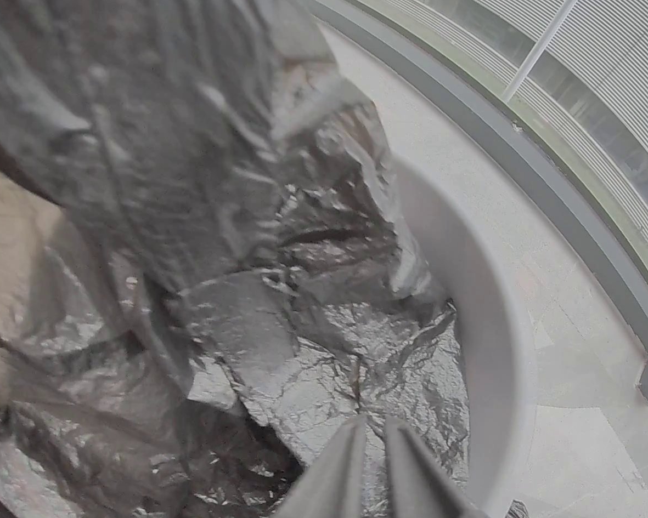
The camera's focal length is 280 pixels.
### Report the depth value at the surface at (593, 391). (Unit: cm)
Looks like 30 centimetres.

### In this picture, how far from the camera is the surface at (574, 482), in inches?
The camera is 10 inches from the surface at (574, 482).

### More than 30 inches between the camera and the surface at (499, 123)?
No

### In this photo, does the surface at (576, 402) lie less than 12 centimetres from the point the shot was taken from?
No

